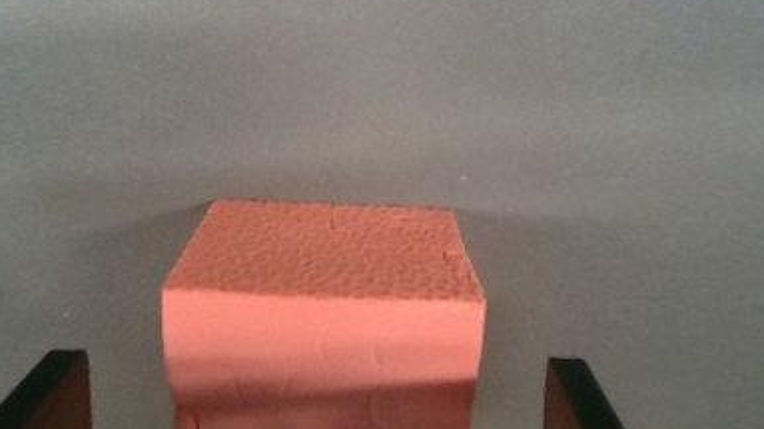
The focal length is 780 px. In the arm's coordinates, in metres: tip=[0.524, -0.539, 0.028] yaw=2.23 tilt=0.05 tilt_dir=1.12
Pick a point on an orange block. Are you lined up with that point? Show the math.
Orange block: pixel (324, 328)
Spot straight below the gripper: (318, 400)
Error right in the image: about 0.002 m
Error up in the image: about 0.026 m
Image right, in the arm's axes = (cos(yaw), sin(yaw)) = (cos(2.23), sin(2.23)) = (-0.612, 0.790)
Image up, in the arm's axes = (-sin(yaw), cos(yaw)) = (-0.790, -0.612)
Move = error right * image right + error up * image up = 0.002 * (-0.612, 0.790) + 0.026 * (-0.790, -0.612) = (-0.022, -0.014) m
Goal = tip + move = (0.524, -0.539) + (-0.022, -0.014) = (0.502, -0.553) m
Length of the move = sqrt((-0.022)^2 + (-0.014)^2) = 0.026 m
Lined up (within 0.02 m)? 0.026 >= 0.02, so no
